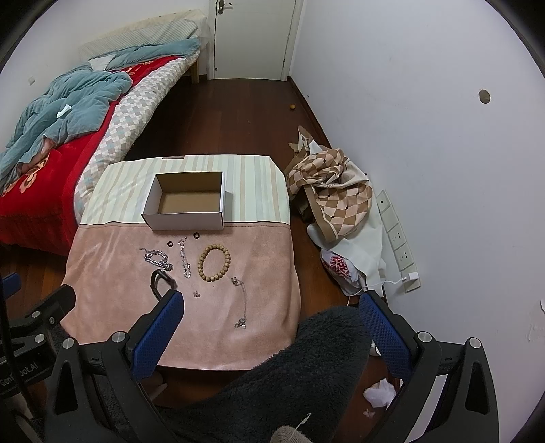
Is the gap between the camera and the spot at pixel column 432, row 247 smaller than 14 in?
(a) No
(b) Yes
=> (a)
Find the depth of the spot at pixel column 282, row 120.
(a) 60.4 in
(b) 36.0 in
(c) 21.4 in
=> (a)
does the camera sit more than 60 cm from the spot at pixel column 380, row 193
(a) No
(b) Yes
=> (b)
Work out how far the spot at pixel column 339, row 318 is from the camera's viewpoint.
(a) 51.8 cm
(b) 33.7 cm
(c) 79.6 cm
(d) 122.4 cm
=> (b)
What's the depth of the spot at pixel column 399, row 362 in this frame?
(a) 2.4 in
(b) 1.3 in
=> (a)
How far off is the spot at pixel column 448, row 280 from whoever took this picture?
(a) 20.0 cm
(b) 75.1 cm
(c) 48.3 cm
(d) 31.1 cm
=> (c)
